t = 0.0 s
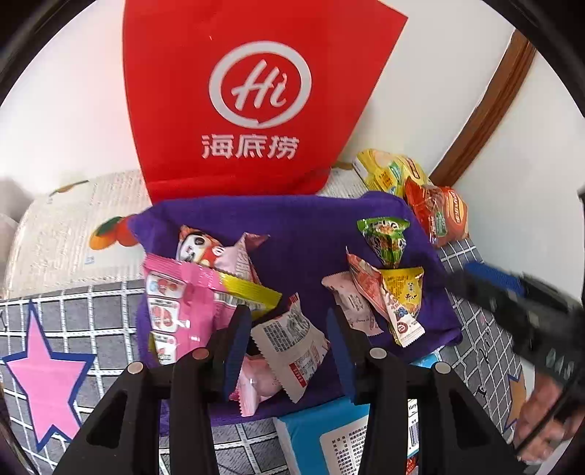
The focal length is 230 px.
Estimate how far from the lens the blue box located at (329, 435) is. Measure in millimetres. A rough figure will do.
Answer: 113 mm
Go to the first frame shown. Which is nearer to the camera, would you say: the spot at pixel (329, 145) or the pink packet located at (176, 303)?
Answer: The pink packet located at (176, 303)
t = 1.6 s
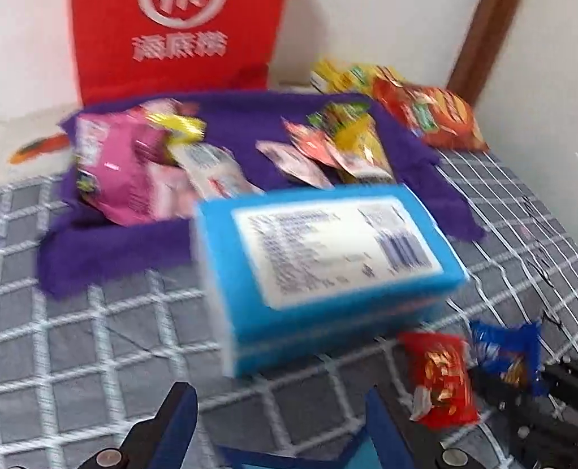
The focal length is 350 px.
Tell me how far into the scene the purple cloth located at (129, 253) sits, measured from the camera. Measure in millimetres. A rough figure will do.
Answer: 207 mm
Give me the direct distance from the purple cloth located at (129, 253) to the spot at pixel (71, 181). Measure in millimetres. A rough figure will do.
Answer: 82 mm
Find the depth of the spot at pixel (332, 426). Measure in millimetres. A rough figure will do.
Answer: 170 mm
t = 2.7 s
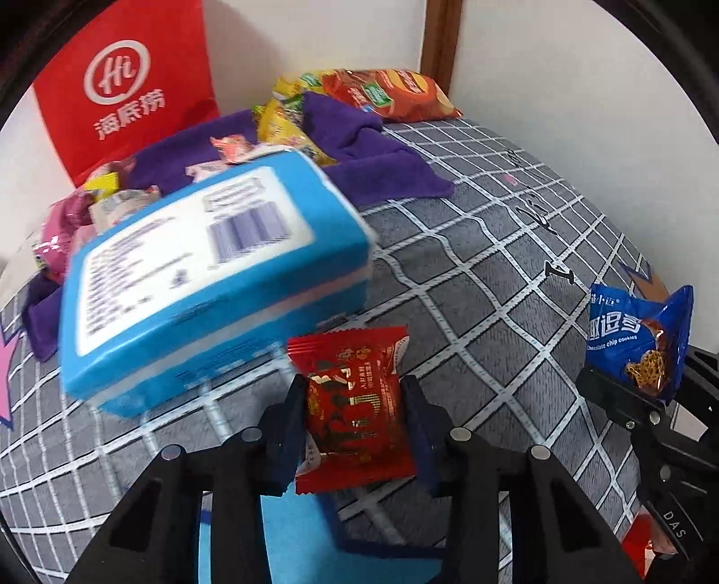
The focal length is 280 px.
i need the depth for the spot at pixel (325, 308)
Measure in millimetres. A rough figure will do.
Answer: 127 mm
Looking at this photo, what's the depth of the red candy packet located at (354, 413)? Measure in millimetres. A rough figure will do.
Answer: 99 mm
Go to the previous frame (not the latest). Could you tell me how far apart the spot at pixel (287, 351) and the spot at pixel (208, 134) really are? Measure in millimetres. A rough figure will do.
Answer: 251 mm
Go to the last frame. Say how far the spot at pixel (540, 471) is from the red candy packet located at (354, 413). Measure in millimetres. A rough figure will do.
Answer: 69 mm
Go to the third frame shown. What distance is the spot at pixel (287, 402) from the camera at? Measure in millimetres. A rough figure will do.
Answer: 96 mm
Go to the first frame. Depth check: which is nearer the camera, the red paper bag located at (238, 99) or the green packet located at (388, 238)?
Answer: The red paper bag
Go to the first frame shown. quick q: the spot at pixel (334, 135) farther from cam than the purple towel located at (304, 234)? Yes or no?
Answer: No
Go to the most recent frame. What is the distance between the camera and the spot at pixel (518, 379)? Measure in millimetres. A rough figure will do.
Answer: 128 mm
